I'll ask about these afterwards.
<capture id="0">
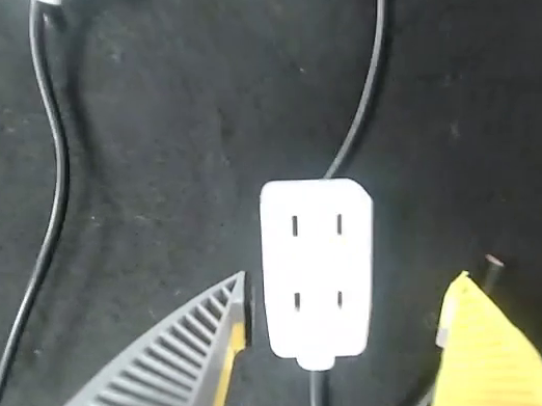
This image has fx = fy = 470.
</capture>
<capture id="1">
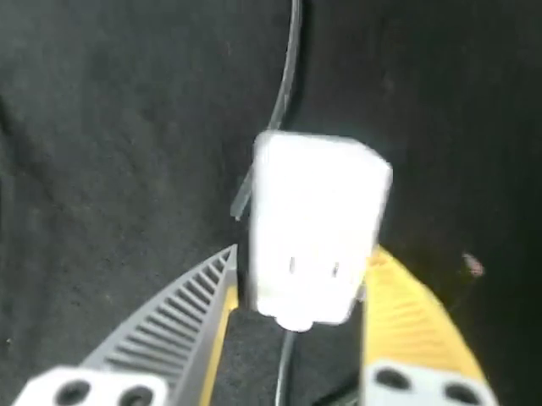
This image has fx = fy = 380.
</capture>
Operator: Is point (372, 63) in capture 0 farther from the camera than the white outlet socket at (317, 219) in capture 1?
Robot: Yes
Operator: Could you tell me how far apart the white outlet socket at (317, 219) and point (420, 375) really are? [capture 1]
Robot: 1.8 in
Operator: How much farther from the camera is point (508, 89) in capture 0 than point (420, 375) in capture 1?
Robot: 2.6 in
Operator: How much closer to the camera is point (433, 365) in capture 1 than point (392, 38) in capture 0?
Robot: 2.5 in
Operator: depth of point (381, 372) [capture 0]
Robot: 6.0 in
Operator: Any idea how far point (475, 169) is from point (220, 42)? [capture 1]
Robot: 3.3 in
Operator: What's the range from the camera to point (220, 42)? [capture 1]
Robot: 4.5 in
